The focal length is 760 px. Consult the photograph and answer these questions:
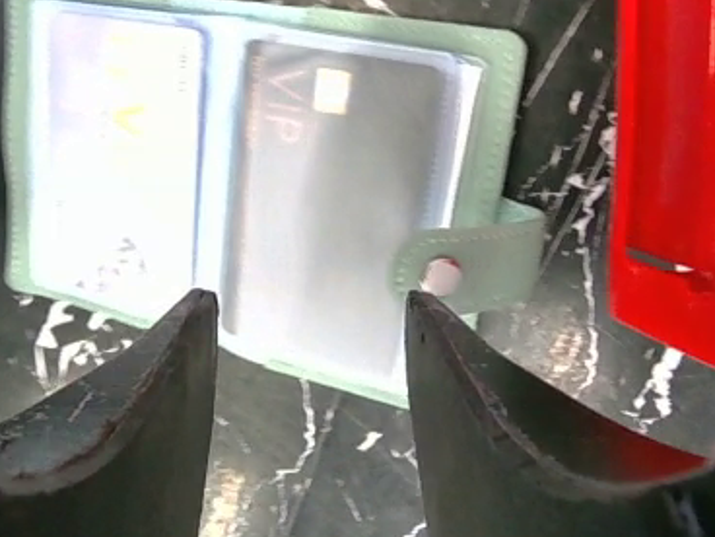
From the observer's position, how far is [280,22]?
0.202 meters

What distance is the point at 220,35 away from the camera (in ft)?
0.664

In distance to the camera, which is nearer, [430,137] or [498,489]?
[498,489]

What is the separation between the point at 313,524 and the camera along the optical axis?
9.76 inches

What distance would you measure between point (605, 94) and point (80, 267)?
6.46 inches

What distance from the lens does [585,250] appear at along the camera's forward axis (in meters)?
0.196

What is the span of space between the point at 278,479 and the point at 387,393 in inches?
2.23

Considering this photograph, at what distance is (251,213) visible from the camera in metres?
0.211

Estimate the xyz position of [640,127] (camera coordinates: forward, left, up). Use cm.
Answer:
(15.1, -5.6, 2.8)

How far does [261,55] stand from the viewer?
0.199 metres

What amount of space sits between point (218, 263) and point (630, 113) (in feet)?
0.393

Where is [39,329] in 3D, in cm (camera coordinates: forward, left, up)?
(26.6, 11.2, -2.2)

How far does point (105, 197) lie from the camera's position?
22.8 centimetres

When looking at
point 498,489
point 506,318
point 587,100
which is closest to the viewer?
point 498,489

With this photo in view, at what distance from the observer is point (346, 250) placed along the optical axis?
0.205 meters

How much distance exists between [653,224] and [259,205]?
10.3 cm

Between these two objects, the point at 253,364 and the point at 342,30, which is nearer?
the point at 342,30

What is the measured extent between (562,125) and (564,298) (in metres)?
0.045

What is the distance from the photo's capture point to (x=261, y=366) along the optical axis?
23.9 centimetres

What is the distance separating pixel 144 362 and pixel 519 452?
5.4 cm

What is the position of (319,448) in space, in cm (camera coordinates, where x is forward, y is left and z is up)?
(23.9, 1.2, -5.5)

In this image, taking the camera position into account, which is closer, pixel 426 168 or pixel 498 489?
pixel 498 489

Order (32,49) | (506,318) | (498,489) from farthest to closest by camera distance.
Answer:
(32,49) > (506,318) > (498,489)
